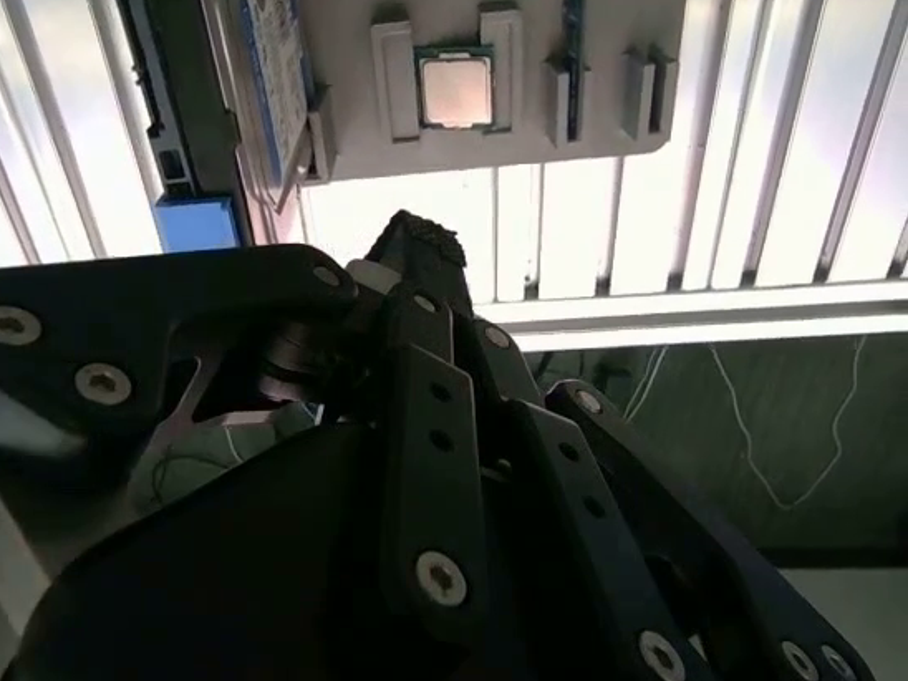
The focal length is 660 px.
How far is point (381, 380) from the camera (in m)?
0.098
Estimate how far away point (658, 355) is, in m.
1.424
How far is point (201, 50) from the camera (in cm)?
15.8
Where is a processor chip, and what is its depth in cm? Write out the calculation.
Location: (454, 77)
Endpoints: (454, 51), (456, 128)
Span in the image = √((456 - 454)² + (128 - 51)²) = 77 px
Real span ≈ 3.4 cm
Depth = focal length × real span / span in the image = 660 × 3.4 / 77 = 29.1 cm
